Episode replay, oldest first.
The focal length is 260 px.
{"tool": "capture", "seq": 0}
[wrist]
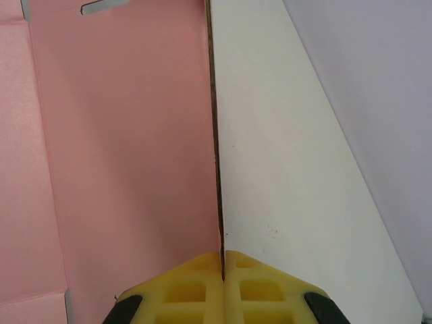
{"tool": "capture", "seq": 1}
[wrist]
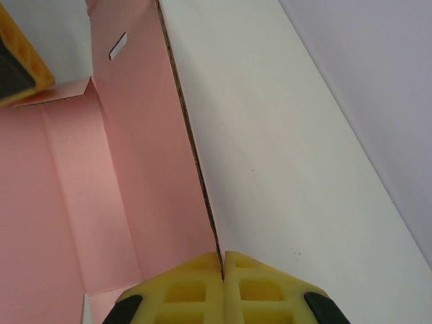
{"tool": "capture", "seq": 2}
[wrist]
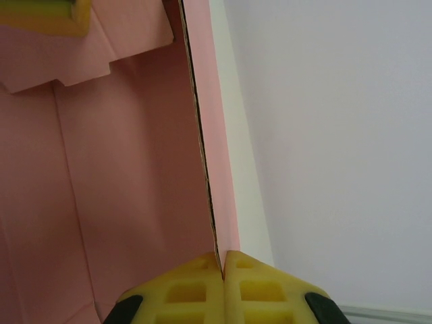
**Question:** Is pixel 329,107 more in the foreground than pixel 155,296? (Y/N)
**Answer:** N

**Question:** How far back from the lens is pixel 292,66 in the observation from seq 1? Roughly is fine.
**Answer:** The z-distance from the camera to pixel 292,66 in the observation from seq 1 is 423 mm.

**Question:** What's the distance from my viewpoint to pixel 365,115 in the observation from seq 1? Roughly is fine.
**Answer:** The distance from the camera to pixel 365,115 in the observation from seq 1 is 458 mm.

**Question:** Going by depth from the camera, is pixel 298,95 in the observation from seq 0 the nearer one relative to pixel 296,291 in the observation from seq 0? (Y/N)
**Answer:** N

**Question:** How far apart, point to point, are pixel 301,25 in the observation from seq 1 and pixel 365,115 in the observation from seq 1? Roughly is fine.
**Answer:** From pixel 301,25 in the observation from seq 1 to pixel 365,115 in the observation from seq 1 it is 204 mm.

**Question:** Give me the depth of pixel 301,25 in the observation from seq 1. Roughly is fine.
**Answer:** Pixel 301,25 in the observation from seq 1 has a depth from the camera of 488 mm.

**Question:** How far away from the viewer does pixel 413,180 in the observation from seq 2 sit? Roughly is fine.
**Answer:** The camera is separated from pixel 413,180 in the observation from seq 2 by 424 mm.

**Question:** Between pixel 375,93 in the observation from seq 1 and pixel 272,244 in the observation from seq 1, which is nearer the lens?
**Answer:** From the camera's viewpoint, the closer of pixel 272,244 in the observation from seq 1 and pixel 375,93 in the observation from seq 1 is pixel 272,244 in the observation from seq 1.

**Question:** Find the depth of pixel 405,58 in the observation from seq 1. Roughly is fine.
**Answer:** The photo places pixel 405,58 in the observation from seq 1 at a depth of 393 mm.

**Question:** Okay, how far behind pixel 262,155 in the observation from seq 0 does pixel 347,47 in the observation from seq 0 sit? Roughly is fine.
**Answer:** The distance from the camera to pixel 347,47 in the observation from seq 0 minus the distance to pixel 262,155 in the observation from seq 0 comes out to 113 mm.

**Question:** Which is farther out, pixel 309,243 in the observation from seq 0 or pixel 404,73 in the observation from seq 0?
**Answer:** Of pixel 309,243 in the observation from seq 0 and pixel 404,73 in the observation from seq 0, the more remote from the camera is pixel 404,73 in the observation from seq 0.

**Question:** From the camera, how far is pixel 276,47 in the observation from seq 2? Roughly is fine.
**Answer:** Looking through the camera, pixel 276,47 in the observation from seq 2 is about 448 mm away.

